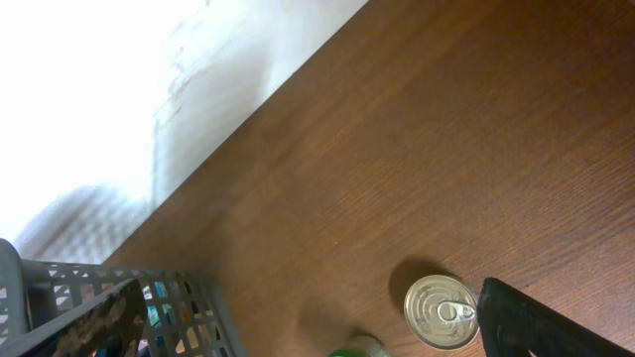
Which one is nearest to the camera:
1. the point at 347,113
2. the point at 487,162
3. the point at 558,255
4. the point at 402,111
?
the point at 558,255

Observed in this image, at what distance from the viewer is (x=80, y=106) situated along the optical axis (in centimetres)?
37.9

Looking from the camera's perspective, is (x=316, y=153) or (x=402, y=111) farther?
(x=316, y=153)

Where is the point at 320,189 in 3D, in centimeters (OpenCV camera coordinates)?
(0.9, 1.8, 46.1)

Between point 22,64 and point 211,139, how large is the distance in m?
0.261

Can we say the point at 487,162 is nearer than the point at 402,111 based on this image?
Yes

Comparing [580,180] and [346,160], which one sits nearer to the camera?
[580,180]

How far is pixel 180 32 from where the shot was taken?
1.219ft

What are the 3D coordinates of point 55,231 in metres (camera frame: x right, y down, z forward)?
(-0.427, 0.089, 0.524)

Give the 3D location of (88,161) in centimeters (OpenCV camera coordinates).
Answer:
(-31.7, -2.3, 44.8)

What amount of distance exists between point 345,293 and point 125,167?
379 mm

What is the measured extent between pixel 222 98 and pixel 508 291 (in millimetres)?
471

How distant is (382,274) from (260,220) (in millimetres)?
203

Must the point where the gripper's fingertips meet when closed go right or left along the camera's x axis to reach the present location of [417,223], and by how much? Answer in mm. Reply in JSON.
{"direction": "right", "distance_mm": 125}

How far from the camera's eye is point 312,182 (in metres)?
0.470

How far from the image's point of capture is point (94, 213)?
0.538m

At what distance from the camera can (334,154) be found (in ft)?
1.509

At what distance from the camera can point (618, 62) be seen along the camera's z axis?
0.325m

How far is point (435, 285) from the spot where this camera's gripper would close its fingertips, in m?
0.292

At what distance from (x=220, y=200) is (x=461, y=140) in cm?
38.2

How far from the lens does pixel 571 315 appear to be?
310 millimetres

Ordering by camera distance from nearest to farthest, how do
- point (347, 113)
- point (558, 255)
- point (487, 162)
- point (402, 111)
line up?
1. point (558, 255)
2. point (487, 162)
3. point (402, 111)
4. point (347, 113)

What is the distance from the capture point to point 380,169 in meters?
0.425

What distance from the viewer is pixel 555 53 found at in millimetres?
352

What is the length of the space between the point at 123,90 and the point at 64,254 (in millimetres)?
385

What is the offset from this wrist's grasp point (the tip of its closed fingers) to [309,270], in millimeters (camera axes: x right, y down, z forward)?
(-8, 94, 353)

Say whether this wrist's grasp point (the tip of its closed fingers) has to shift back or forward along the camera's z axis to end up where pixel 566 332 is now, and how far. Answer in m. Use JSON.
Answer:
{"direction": "back", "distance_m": 0.031}
